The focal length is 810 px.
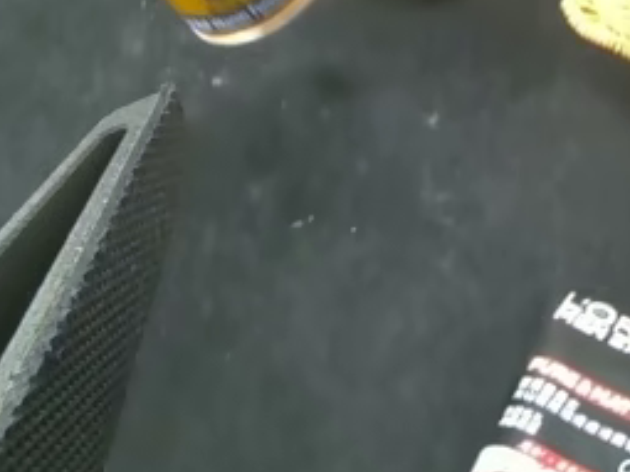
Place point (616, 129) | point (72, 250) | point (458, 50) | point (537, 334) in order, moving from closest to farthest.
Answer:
1. point (72, 250)
2. point (537, 334)
3. point (616, 129)
4. point (458, 50)

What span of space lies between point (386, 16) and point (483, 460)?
0.231 metres

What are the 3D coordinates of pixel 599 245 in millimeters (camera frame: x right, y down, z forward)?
(112, 4, 305)

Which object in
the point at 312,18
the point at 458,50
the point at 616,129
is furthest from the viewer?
the point at 312,18

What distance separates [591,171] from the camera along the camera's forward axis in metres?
0.321

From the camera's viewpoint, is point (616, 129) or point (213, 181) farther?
point (213, 181)

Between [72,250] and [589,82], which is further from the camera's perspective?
[589,82]

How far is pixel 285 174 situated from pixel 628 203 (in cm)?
15.2

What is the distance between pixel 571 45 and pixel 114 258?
30.1cm

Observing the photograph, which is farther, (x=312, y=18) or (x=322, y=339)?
(x=312, y=18)

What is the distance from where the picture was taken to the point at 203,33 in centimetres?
31.9

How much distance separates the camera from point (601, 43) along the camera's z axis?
13.64 inches

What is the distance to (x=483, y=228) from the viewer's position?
1.068ft

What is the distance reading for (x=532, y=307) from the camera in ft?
0.994

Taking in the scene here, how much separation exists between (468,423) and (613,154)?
0.126 meters

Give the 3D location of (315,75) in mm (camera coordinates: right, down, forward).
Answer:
(1, -79, 394)

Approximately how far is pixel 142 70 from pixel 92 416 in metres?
0.361

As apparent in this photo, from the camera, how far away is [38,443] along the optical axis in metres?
0.085

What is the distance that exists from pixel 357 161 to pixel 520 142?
0.073 meters

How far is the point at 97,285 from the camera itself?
0.099 metres

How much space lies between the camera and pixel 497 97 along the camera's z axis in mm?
353

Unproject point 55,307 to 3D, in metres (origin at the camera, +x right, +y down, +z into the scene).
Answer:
(-0.027, 0.007, 0.092)

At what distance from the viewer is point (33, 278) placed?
9.8cm
